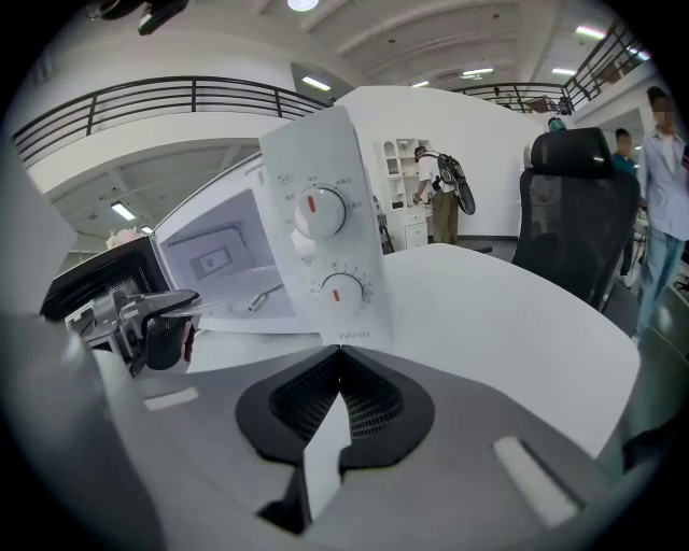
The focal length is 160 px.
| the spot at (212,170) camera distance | 175.6 centimetres |
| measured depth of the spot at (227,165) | 183.7 centimetres |
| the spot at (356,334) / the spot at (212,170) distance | 298.0 centimetres |
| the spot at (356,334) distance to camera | 15.9 centimetres |
